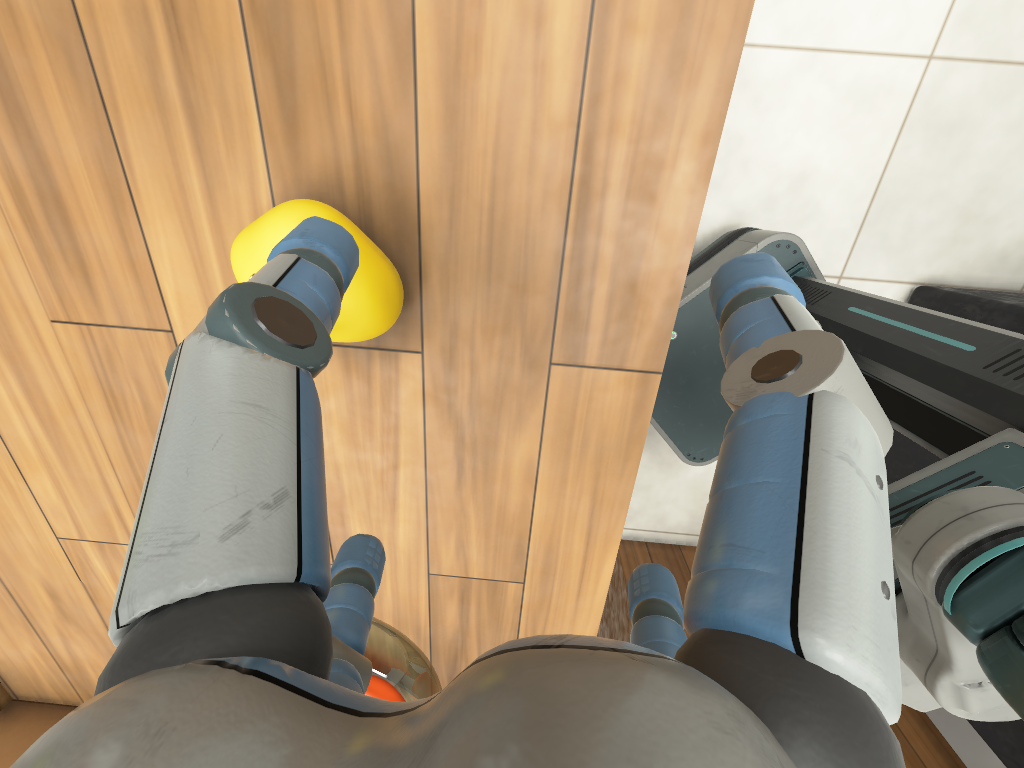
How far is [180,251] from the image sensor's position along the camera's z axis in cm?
34.5

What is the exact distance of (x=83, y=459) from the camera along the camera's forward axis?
1.473 feet

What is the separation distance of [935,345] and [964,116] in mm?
898

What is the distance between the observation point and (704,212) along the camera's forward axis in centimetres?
107.2

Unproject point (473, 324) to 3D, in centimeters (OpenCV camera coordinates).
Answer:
(-3.5, -5.4, 35.8)

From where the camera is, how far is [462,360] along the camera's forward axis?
1.224 ft

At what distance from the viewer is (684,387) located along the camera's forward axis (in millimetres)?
1017

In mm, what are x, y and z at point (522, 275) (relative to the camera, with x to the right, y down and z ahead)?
(9, -93, 337)

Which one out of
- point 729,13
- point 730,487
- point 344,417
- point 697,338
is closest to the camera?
point 730,487

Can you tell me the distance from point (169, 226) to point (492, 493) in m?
0.385

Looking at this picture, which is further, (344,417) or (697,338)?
(697,338)

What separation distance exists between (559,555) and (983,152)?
145.4cm

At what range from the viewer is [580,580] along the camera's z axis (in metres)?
0.486

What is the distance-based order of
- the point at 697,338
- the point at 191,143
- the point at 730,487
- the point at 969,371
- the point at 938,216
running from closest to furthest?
the point at 730,487 < the point at 191,143 < the point at 969,371 < the point at 697,338 < the point at 938,216

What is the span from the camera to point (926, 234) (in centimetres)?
106.4

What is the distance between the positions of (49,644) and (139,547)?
94.9 centimetres

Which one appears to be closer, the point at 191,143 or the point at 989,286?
the point at 191,143

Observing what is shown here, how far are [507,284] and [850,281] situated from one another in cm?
126.2

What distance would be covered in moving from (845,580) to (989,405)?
2.141 ft

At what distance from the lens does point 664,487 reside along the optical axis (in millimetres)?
1457

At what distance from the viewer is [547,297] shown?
0.344 metres

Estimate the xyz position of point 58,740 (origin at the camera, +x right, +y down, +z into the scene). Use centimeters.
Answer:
(-3.5, 2.8, 3.1)

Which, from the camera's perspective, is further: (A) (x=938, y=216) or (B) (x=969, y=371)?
(A) (x=938, y=216)
